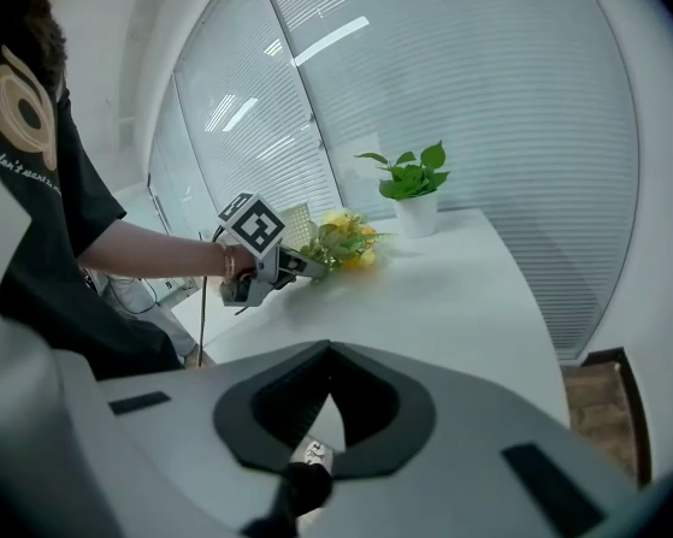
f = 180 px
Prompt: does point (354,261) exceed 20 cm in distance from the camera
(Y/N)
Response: Y

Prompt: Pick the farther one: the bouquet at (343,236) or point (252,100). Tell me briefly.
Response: point (252,100)

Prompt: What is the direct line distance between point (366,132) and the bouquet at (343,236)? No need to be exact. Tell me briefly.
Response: That's roughly 42 cm.

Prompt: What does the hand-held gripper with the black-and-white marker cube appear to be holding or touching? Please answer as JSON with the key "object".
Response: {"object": "yellow flowers with green leaves"}

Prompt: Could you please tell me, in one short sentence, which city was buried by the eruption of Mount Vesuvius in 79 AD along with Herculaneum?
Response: The Roman city of Pompeii was buried by that eruption.

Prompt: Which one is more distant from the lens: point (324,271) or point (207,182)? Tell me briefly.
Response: That's point (207,182).

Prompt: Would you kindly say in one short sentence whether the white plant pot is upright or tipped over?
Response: The white plant pot is standing upright.

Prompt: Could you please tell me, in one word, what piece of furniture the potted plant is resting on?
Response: Table

